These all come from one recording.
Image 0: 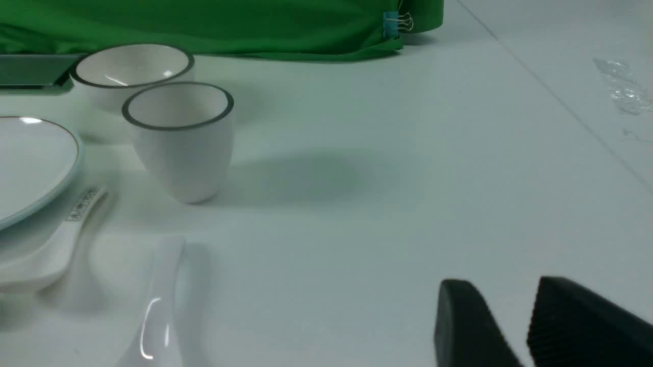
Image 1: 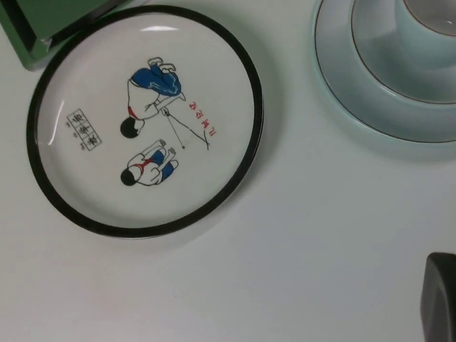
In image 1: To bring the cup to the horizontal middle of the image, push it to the left.
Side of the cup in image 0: left.
